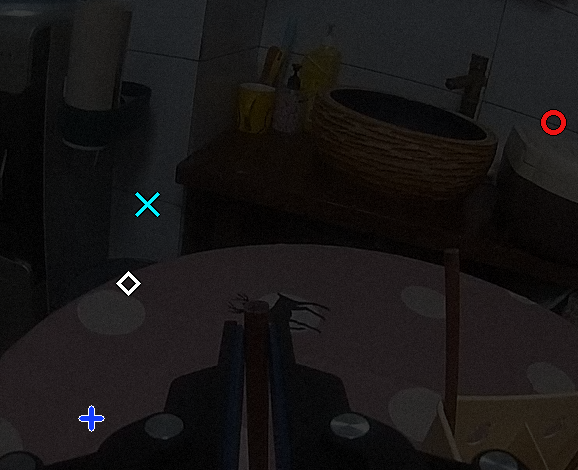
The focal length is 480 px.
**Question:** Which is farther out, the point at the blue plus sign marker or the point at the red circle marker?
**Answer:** the point at the red circle marker

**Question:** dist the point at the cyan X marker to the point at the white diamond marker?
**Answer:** 495 millimetres

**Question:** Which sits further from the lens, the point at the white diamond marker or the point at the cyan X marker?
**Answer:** the point at the cyan X marker

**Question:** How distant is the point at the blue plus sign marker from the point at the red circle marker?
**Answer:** 1225 millimetres

